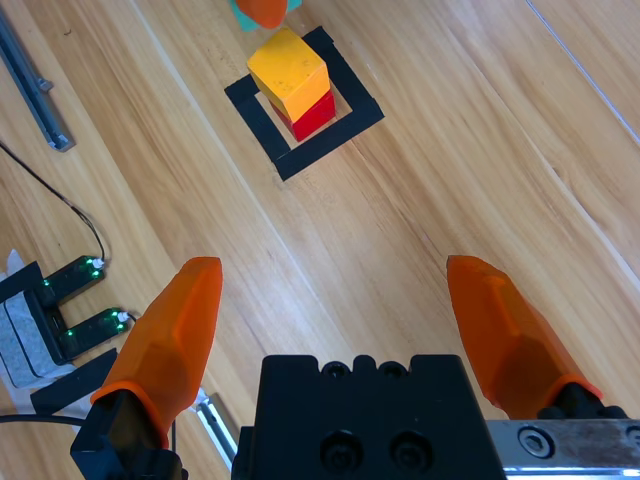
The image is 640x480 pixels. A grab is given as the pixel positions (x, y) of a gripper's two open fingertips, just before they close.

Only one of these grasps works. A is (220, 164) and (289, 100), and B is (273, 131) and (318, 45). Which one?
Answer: B

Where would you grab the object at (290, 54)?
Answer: [[246, 123], [342, 51]]

